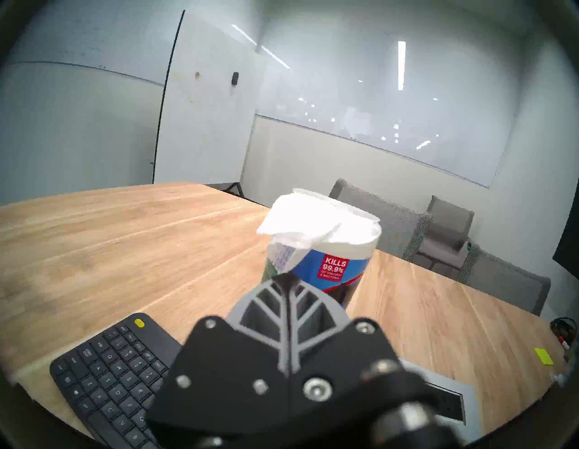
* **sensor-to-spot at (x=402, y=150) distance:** 2.1 m
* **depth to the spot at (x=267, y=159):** 2.7 m
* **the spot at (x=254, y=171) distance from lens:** 2.8 m
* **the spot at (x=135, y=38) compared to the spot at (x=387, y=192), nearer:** the spot at (x=135, y=38)
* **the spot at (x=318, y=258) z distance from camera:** 0.2 m
